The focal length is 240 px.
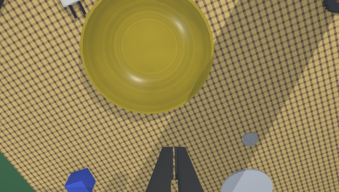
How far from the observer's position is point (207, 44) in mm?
292

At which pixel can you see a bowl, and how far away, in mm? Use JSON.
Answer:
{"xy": [147, 52], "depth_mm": 329}

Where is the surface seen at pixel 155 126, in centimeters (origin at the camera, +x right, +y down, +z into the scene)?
(-2.2, 4.7, 37.9)

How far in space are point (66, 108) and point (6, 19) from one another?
14.1 cm

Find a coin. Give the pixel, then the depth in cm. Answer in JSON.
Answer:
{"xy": [249, 139], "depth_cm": 38.7}

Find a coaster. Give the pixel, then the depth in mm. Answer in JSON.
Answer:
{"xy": [247, 181], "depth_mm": 419}

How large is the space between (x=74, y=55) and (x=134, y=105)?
0.360ft

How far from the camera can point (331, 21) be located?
32.0 cm

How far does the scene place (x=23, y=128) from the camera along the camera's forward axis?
37.8 cm

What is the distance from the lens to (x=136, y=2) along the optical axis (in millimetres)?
291

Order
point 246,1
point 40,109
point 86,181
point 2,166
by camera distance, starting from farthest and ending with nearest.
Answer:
point 2,166, point 86,181, point 40,109, point 246,1

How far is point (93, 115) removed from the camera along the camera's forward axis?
37.0 cm

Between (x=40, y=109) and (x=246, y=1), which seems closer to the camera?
(x=246, y=1)

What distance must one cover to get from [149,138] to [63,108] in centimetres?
13.7

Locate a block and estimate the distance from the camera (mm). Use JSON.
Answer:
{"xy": [80, 181], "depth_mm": 381}

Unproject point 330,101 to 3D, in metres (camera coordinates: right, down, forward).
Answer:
(0.244, 0.009, 0.365)

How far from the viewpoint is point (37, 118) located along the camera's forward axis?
0.371 meters

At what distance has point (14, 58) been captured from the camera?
0.334m

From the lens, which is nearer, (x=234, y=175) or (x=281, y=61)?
(x=281, y=61)

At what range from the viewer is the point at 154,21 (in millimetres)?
313

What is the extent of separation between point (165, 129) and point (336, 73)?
10.38 inches
